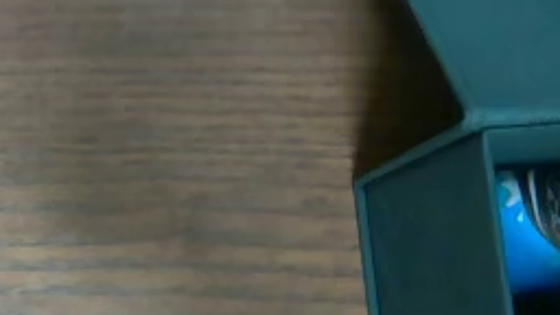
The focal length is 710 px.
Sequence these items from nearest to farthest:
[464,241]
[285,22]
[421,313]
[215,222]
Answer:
[464,241]
[421,313]
[215,222]
[285,22]

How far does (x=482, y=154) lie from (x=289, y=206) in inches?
3.32

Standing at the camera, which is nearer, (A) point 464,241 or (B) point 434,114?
(A) point 464,241

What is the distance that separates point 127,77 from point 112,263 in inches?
2.79

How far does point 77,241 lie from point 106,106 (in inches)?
2.06

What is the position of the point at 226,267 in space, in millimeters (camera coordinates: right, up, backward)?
(-20, -41, -263)

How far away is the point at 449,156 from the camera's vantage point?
22.6cm

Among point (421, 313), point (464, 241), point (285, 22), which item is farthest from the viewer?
point (285, 22)

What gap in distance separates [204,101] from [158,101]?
0.018 metres

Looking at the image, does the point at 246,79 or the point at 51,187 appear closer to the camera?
the point at 51,187

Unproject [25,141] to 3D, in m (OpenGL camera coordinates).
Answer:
(-0.093, 0.007, -0.253)

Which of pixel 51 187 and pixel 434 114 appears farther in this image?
pixel 434 114

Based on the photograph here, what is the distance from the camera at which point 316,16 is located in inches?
11.67

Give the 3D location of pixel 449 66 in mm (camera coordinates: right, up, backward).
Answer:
(46, 25, -221)

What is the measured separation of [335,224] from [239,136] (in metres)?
0.049

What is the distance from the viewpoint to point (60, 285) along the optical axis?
0.802ft

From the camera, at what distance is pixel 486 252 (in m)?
0.209

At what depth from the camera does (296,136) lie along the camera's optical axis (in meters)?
0.283

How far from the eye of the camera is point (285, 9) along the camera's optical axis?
11.55 inches

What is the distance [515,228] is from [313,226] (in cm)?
6.9

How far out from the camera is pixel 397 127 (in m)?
0.295

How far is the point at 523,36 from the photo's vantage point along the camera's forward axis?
236 millimetres

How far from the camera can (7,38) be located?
25.9cm
